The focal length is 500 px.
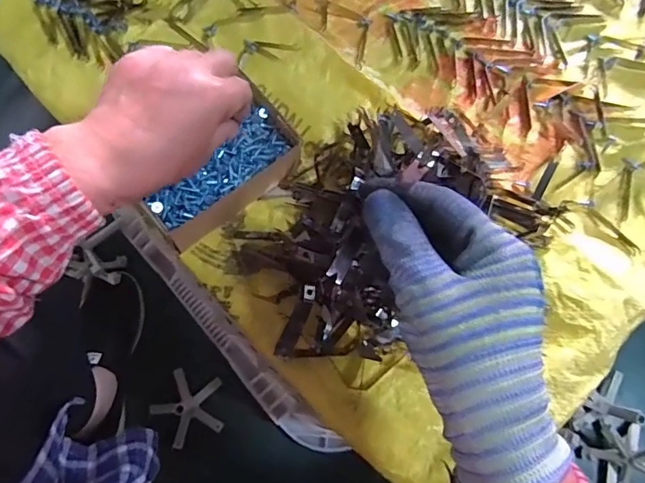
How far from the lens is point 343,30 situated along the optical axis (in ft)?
1.540

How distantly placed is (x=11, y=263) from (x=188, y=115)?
0.128 m

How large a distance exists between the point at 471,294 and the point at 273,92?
28.7cm

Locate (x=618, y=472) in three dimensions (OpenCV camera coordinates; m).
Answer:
(0.412, 0.321, 0.753)

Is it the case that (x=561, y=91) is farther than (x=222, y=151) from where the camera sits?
Yes

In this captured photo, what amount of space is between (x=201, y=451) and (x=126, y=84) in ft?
2.007

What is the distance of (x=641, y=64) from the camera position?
1.536ft

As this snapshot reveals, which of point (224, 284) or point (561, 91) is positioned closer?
point (224, 284)

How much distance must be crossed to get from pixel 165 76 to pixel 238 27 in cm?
18.4

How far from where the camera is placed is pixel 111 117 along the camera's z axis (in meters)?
0.290

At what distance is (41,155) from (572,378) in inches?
15.08

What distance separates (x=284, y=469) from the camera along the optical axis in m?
0.751

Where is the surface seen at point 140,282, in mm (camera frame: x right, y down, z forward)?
(-284, 61, 767)

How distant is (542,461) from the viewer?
0.224m

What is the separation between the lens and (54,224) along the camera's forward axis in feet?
0.875

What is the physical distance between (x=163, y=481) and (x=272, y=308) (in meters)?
0.491

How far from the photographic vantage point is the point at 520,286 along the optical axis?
0.234m

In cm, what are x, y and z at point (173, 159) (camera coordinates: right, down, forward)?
(-9.3, -5.1, 30.2)

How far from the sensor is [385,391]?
38.0 centimetres

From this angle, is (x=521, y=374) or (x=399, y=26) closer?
(x=521, y=374)

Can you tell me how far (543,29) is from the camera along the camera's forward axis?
0.478m

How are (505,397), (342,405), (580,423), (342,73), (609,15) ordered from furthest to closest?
(580,423), (609,15), (342,73), (342,405), (505,397)

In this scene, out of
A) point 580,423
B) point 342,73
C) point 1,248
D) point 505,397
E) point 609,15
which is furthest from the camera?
point 580,423
